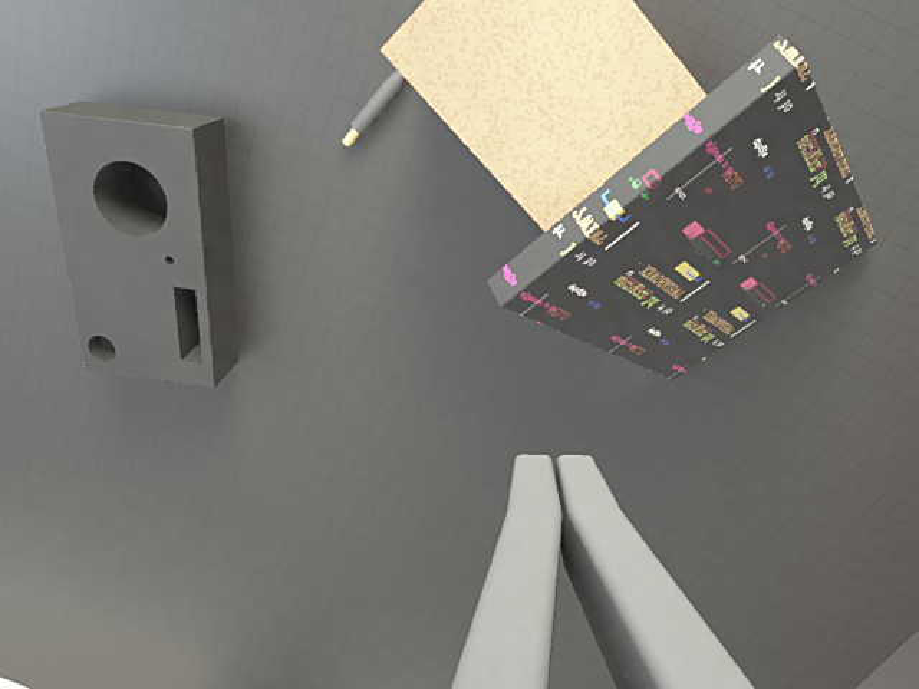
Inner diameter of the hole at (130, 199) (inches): 1.6
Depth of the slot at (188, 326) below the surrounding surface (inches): 0.9
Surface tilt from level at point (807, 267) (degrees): 44
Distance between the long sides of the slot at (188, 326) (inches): 0.5
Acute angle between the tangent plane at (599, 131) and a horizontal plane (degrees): 0
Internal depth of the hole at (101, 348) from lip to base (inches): 0.5
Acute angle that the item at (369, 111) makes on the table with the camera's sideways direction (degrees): 48
